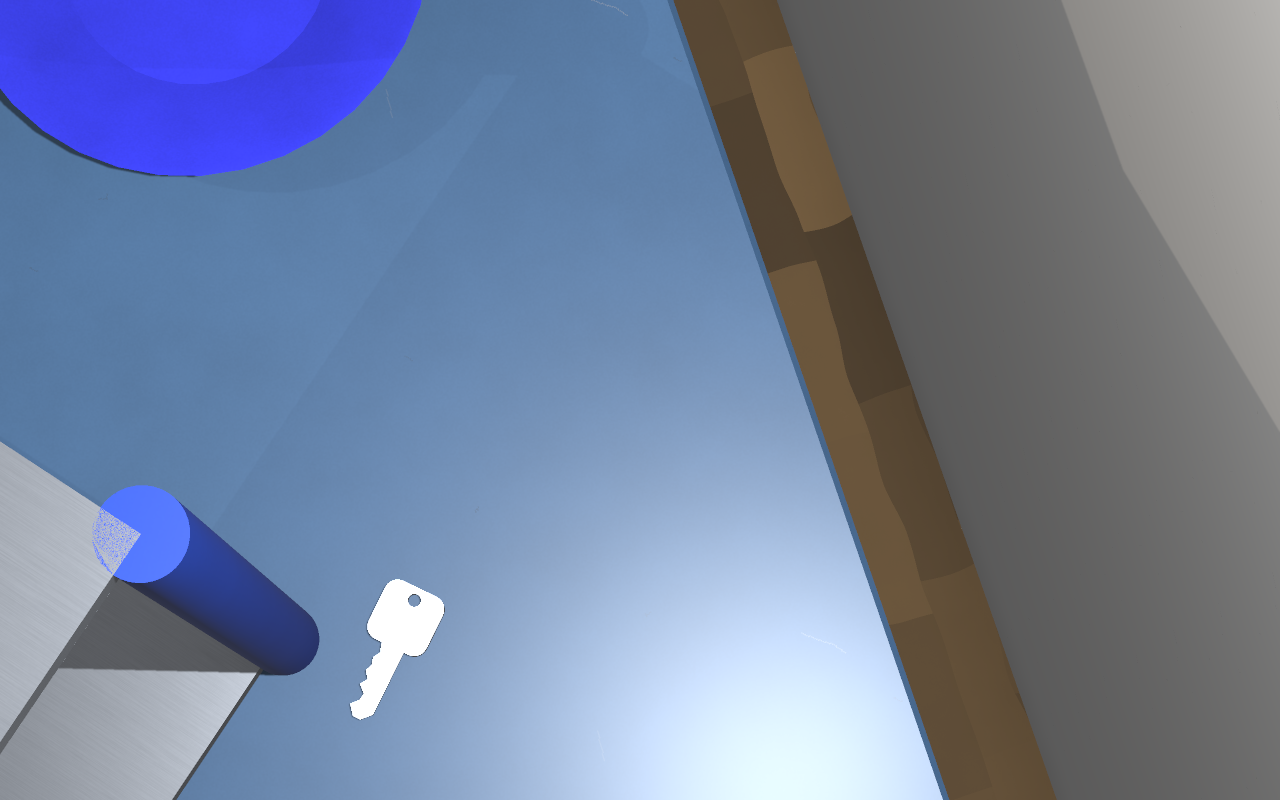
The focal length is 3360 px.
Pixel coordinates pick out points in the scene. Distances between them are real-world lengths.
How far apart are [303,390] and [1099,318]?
14.66 inches

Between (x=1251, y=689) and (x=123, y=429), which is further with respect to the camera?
(x=1251, y=689)

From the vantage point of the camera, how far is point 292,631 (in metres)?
0.956

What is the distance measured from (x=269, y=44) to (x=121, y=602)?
7.09 inches

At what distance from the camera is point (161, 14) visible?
1.051m

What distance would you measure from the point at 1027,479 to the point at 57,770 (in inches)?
27.30

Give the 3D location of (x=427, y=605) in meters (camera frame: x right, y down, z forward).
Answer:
(-0.065, 0.063, 1.022)

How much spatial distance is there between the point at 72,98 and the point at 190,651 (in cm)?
17.5

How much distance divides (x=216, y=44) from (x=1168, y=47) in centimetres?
29.5

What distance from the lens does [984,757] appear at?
1.888 metres

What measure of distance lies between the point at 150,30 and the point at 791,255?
3.007 ft

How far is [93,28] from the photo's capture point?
1050 millimetres

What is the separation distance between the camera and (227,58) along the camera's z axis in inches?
41.28

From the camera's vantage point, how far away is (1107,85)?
1.129 metres

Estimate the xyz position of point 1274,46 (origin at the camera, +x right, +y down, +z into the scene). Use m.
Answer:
(0.170, -0.095, 0.902)

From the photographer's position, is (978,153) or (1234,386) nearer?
(1234,386)

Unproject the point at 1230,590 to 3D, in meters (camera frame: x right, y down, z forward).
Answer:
(0.211, 0.068, 1.202)

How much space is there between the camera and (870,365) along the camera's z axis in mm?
1924

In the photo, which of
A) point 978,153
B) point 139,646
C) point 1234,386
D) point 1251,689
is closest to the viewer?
point 139,646

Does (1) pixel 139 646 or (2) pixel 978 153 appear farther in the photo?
(2) pixel 978 153

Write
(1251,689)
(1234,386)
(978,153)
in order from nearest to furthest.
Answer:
(1234,386)
(1251,689)
(978,153)

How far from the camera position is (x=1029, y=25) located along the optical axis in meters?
1.229

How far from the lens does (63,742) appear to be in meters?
1.012
